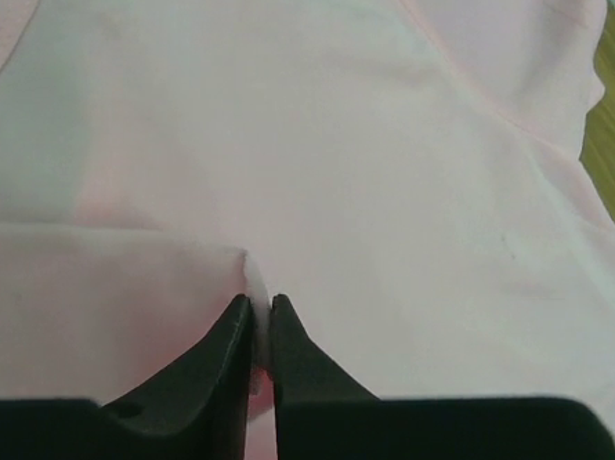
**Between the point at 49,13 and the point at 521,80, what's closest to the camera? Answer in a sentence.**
The point at 49,13 sits closer.

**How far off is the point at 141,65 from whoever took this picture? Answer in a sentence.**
It's 19.3 centimeters away.

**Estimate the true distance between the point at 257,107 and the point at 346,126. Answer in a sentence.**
That's roughly 4.0 centimeters.

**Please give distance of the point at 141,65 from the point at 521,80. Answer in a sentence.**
I get 18.5 centimeters.

